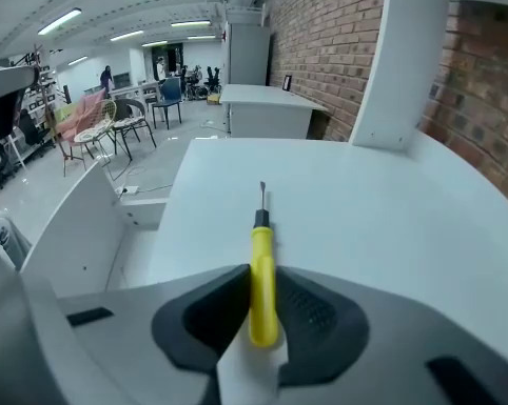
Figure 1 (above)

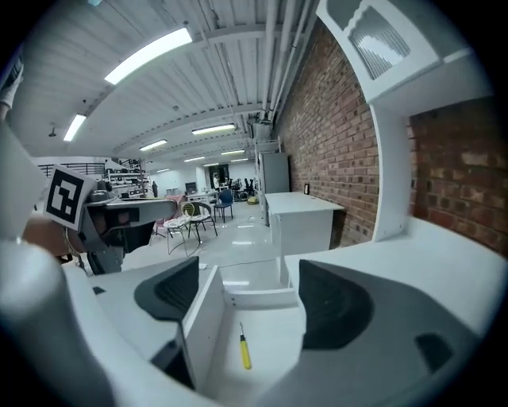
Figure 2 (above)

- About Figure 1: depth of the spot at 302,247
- 14.9 centimetres
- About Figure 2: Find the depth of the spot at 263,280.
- 115.5 centimetres
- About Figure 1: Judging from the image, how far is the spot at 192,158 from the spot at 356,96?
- 81.6 centimetres
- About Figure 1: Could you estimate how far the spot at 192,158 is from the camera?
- 24.9 centimetres
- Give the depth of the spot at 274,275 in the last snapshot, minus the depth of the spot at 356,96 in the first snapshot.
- 61.7 centimetres
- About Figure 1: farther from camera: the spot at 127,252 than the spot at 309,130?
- No
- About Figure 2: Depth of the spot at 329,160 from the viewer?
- 103.3 centimetres
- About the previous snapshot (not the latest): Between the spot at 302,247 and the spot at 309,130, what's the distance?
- 117.5 centimetres
